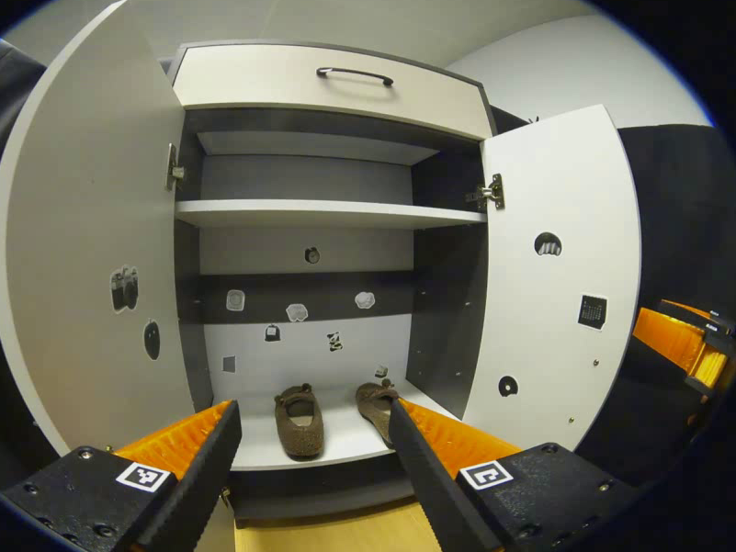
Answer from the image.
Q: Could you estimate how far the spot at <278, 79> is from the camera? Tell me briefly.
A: I'd say 30.0 centimeters.
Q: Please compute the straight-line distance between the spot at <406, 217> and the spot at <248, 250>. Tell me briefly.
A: It's about 32.9 centimeters.
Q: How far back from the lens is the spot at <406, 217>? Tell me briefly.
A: Roughly 46.0 centimeters.
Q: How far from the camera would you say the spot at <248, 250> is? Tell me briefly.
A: The camera is 56.7 centimeters from the spot at <248, 250>.
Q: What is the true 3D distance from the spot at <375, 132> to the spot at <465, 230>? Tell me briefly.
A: About 27.1 centimeters, straight-line.
